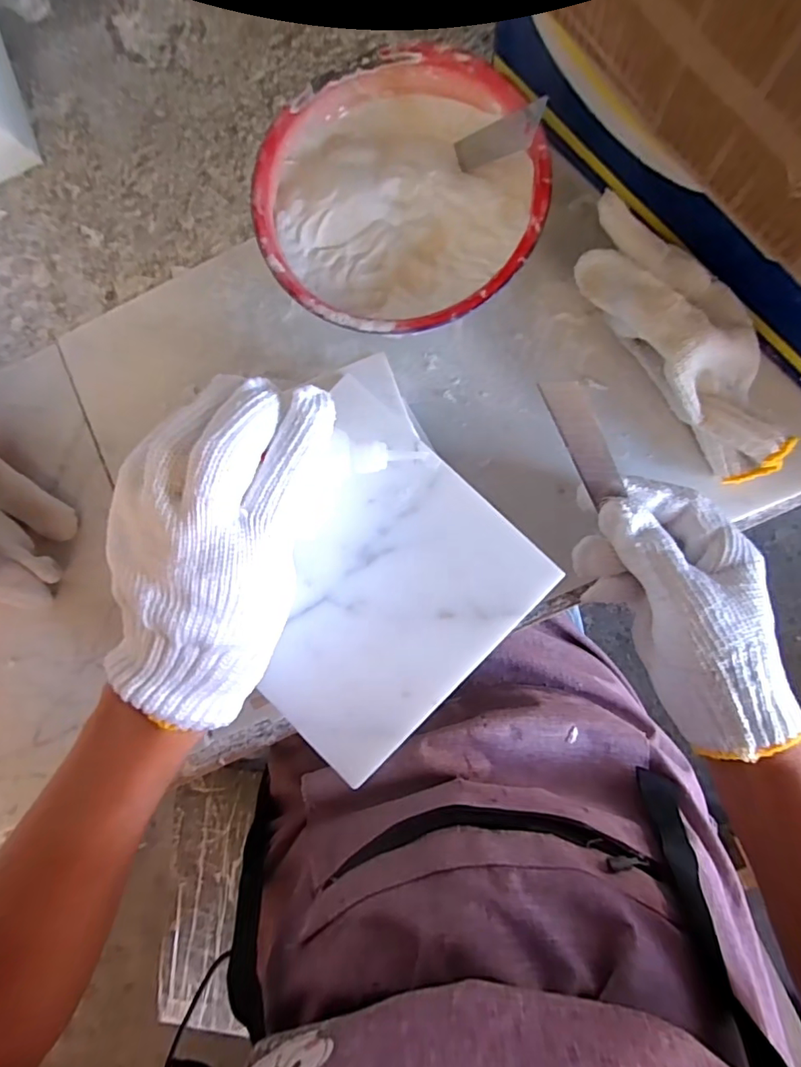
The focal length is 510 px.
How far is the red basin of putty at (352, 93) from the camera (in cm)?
31.5
